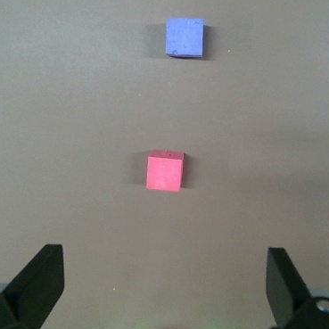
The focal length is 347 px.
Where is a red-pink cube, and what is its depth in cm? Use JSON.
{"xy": [164, 170], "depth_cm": 60.9}
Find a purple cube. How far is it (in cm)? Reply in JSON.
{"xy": [185, 38], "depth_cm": 57.2}
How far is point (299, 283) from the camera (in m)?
0.120
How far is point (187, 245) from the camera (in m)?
0.691
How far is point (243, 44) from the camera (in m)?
0.626
